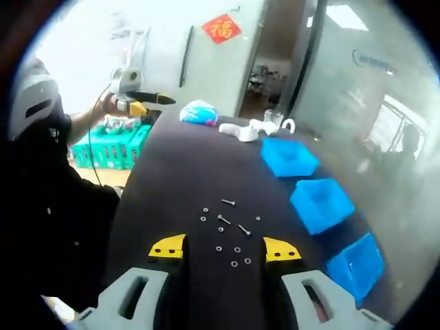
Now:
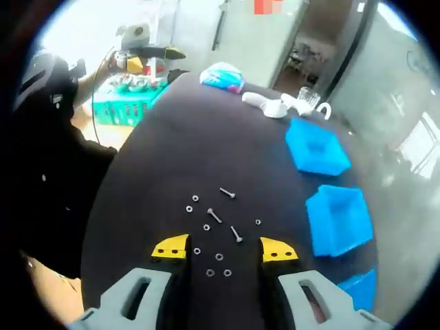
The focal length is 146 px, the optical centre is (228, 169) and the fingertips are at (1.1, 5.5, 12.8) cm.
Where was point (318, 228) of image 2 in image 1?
[306, 214]
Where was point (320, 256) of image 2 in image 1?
[314, 234]
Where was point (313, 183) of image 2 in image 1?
[291, 183]
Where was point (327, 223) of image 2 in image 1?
[312, 209]
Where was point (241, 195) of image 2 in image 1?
[239, 202]
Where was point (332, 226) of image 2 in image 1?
[317, 210]
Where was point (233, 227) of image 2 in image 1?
[241, 225]
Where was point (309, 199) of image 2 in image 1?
[292, 195]
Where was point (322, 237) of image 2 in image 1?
[312, 220]
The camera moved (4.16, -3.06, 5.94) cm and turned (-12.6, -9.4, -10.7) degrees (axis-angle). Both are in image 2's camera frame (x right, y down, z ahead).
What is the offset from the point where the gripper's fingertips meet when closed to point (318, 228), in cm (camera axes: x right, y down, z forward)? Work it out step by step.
Match in image 1: (306, 214)
Lens distortion: too large to triangulate
Depth ≈ 19.4 cm
Right of the camera ≈ 15.0 cm
Down from the camera ≈ 9.7 cm
From the fingertips = (right, down, depth) − fingertips = (15.0, 9.7, 19.4) − (1.1, 5.5, 12.8) = (13.9, 4.2, 6.6) cm
Would the fingertips close on that exact spot? no
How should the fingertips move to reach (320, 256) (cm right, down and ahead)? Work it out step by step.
Match in image 1: (314, 234)
Lens distortion: too large to triangulate
Depth ≈ 18.0 cm
Right of the camera ≈ 15.8 cm
Down from the camera ≈ 14.8 cm
From the fingertips = (right, down, depth) − fingertips = (15.8, 14.8, 18.0) − (1.1, 5.5, 12.8) = (14.7, 9.3, 5.2) cm
Would the fingertips close on that exact spot? no
